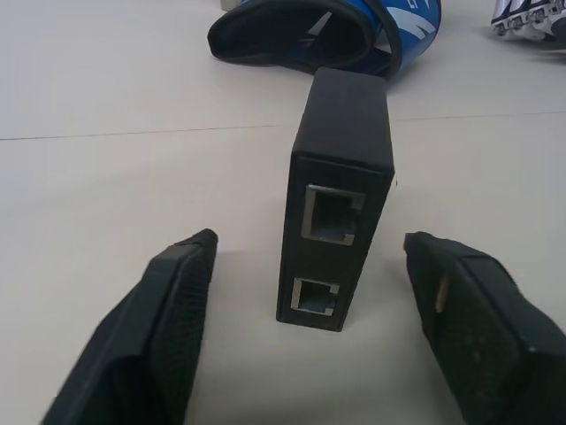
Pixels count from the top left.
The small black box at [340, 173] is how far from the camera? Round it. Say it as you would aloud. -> Seven centimetres.
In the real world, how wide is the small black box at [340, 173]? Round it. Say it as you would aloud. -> Two centimetres.
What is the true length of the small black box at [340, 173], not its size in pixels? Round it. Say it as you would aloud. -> Eight centimetres.
